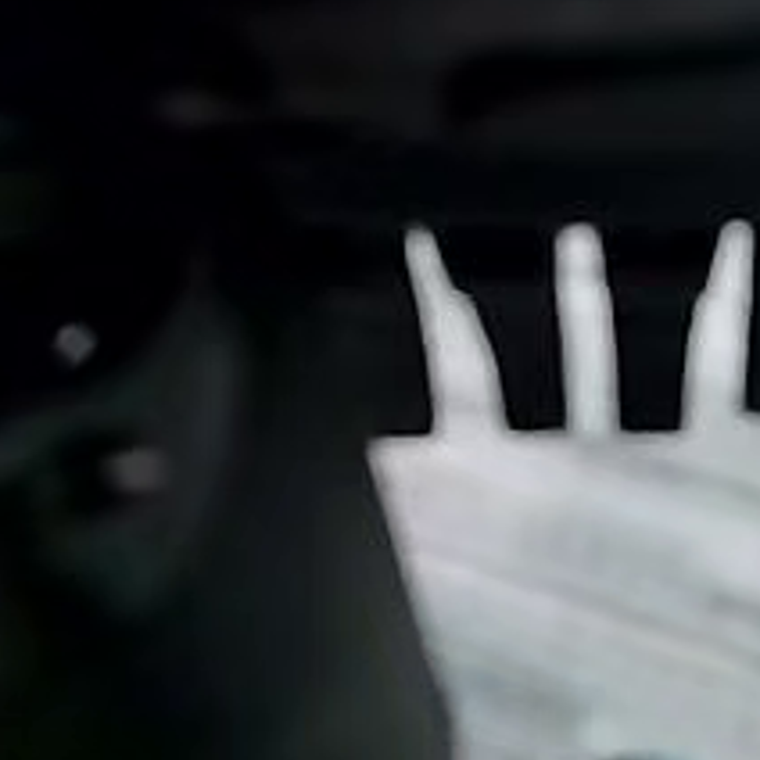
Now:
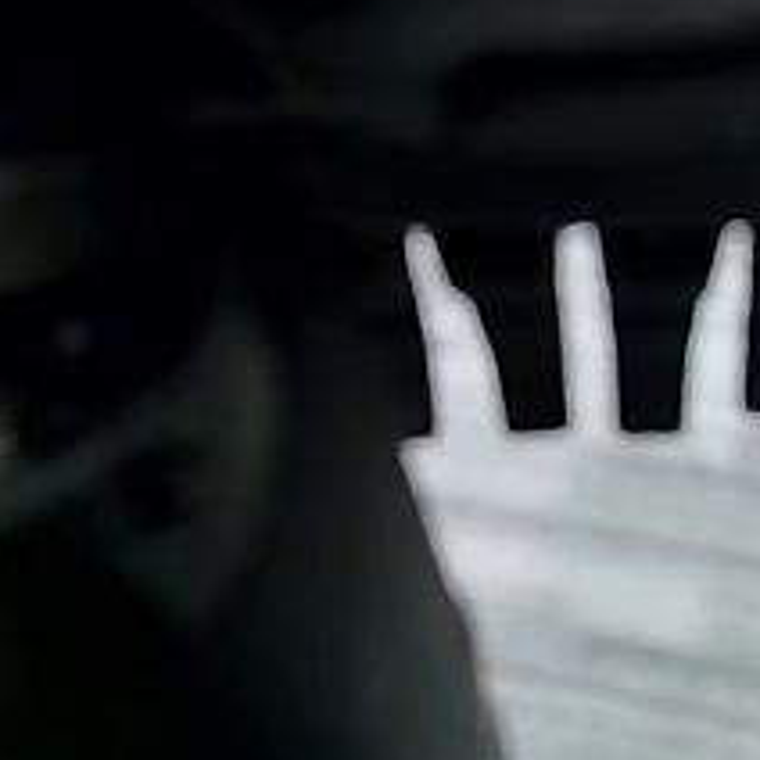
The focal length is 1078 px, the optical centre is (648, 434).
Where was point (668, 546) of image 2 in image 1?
out of view
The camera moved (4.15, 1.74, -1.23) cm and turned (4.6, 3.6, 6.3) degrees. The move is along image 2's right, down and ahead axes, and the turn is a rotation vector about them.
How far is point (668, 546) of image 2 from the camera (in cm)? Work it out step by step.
In image 1: out of view, so can't triangulate
Depth by eye ≈ 58.3 cm
